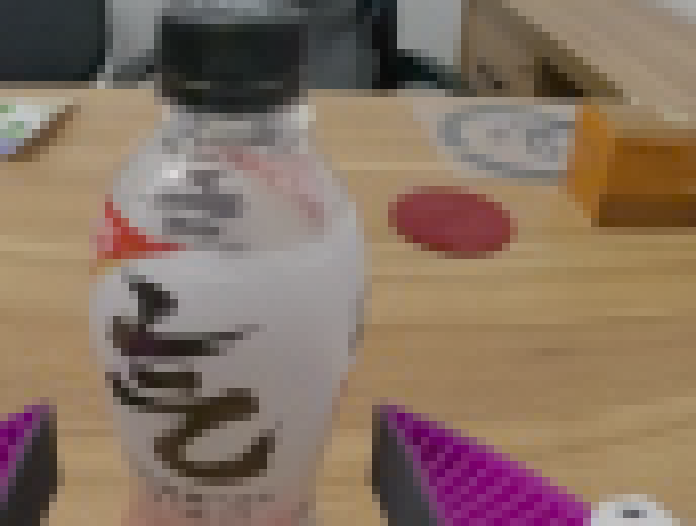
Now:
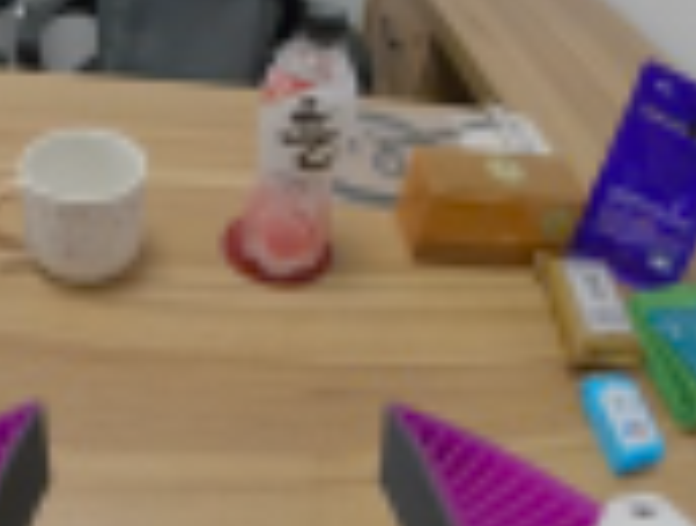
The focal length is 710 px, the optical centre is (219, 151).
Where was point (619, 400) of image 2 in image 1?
out of view
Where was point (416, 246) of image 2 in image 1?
[597, 207]
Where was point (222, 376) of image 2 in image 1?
[423, 343]
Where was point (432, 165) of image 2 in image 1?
[606, 119]
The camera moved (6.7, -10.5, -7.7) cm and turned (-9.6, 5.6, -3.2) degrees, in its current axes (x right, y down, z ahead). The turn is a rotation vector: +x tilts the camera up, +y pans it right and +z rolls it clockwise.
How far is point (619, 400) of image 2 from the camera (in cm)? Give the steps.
In image 1: out of view, so can't triangulate
Depth ≈ 43.3 cm
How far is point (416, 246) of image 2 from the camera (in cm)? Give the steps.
In image 1: (597, 207)
Lens distortion: too large to triangulate
Depth ≈ 56.8 cm
